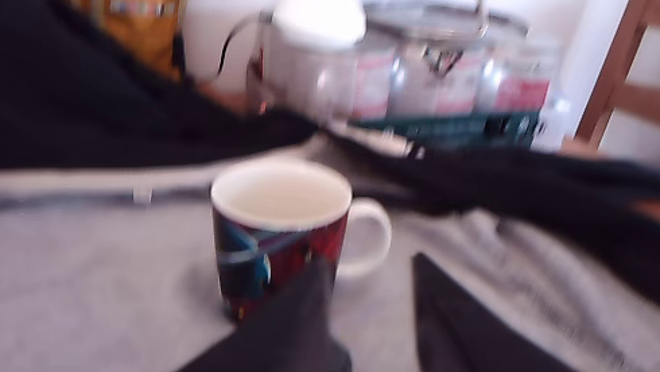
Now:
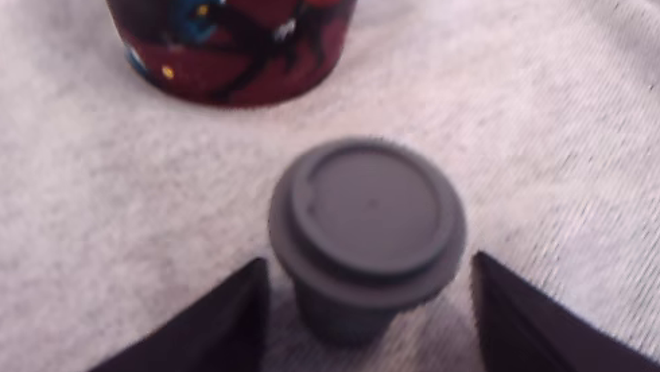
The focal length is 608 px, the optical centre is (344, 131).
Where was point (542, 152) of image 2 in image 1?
hidden
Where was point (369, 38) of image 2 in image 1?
[341, 303]
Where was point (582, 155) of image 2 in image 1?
hidden
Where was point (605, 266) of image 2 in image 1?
out of view
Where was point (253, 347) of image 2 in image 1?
on the gripper
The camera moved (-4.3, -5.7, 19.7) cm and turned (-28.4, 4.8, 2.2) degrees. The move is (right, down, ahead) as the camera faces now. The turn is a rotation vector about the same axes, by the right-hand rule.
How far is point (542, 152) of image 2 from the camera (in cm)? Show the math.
In image 1: hidden, so can't triangulate
Depth ≈ 17.2 cm
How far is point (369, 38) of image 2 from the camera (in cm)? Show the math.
In image 1: (341, 303)
Lens distortion: small
With the camera's turn undone = (341, 303) rotated by (28.4, -4.8, -2.2) degrees = (290, -4)
Parallax in x = 290 - 369 = -79 px
Pixels from centre = 290 - 344 = -54 px
Depth = (focal length × move right - pixels from centre × move ahead) / parallax = (608 × (-4.3) - (-54) × 19.7) / (-79) = (-2614.4 - (-1063.8)) / (-79) = -1550.6 / (-79) = 19.6 cm
